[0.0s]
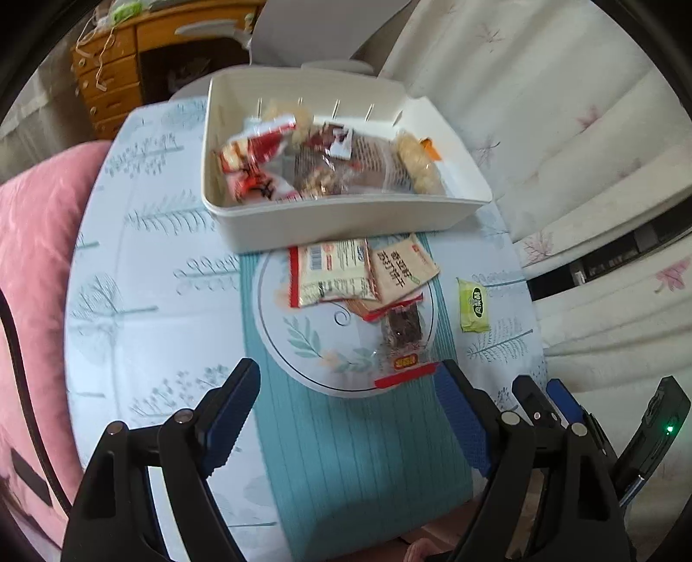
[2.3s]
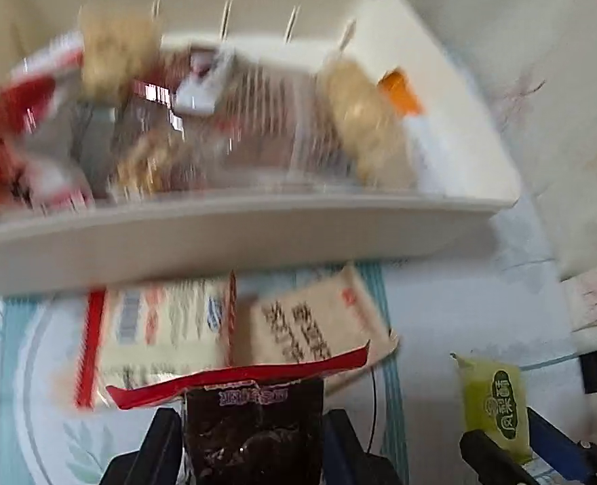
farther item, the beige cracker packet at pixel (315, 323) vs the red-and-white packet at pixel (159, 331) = The beige cracker packet
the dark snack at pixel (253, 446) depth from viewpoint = 10.2 cm
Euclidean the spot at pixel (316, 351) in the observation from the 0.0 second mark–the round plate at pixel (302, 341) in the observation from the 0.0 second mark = 1.6 cm
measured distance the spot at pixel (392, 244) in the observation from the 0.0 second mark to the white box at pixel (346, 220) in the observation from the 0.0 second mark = 9.2 cm
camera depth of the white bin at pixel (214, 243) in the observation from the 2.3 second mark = 18.8 cm
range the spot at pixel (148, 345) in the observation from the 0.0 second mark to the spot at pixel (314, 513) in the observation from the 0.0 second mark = 22.8 cm
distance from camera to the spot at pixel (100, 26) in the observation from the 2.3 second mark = 21.6 cm
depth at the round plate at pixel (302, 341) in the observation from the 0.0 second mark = 24.7 cm
